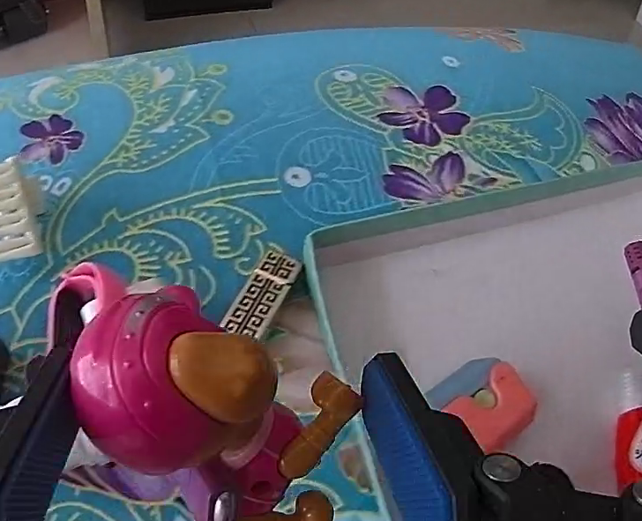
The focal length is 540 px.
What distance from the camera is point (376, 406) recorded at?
0.371ft

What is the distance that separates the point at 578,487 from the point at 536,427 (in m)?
0.038

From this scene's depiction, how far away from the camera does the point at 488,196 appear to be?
28.5 centimetres

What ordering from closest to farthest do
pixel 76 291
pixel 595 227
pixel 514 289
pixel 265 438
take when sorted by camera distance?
pixel 265 438
pixel 76 291
pixel 514 289
pixel 595 227

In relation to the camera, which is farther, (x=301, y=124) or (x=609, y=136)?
(x=609, y=136)

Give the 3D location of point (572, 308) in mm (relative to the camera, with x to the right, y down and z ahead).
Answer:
(142, 28, 281)

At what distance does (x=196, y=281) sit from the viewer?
271mm

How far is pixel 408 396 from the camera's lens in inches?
4.09

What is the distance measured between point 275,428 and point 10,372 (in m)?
0.173

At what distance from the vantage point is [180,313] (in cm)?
10.4

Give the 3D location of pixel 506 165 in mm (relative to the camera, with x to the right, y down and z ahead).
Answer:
(125, -60, 342)

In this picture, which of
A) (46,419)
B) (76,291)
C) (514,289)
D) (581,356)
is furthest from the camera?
(514,289)

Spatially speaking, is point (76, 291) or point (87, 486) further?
point (76, 291)

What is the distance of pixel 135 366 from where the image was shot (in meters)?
0.093

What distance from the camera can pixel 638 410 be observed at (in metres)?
0.227

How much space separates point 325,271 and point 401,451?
0.185 m

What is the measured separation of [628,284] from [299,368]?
20.6 cm

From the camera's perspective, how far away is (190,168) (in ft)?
1.006

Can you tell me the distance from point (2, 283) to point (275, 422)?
20.4cm

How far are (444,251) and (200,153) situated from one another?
153 millimetres

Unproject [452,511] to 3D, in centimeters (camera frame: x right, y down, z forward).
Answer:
(2.1, 3.8, 7.5)

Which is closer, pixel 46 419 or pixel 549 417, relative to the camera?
pixel 46 419

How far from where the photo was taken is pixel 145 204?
29.0 cm
